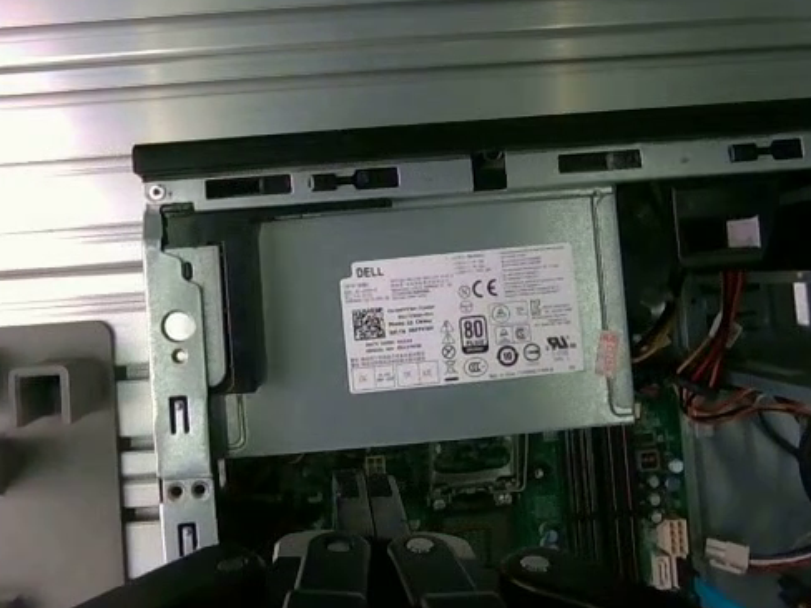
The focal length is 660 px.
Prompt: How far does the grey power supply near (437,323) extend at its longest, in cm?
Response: It's about 11.8 centimetres long.

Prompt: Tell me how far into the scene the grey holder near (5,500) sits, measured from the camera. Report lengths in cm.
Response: About 36.0 centimetres from the camera.

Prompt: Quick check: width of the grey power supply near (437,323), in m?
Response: It's about 0.078 metres across.

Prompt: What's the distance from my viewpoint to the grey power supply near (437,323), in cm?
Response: Close to 21.5 centimetres.

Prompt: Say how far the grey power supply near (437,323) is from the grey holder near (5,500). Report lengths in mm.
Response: Roughly 282 millimetres.

